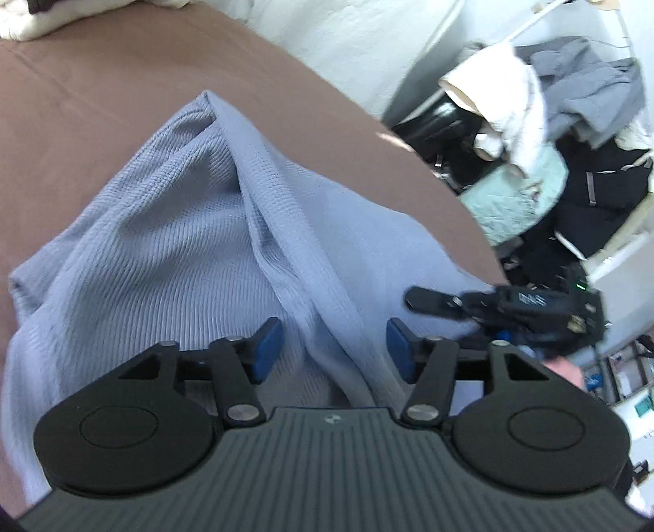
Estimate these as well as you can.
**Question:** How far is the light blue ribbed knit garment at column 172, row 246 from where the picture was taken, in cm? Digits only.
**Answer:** 13.4

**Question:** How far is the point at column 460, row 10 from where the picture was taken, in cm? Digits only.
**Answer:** 60.0

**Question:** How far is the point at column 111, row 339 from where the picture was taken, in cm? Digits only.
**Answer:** 9.7

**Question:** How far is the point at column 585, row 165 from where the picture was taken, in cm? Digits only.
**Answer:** 101.9

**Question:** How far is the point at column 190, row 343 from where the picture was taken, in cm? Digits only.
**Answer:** 12.0

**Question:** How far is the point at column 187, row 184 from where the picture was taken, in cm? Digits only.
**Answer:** 14.9

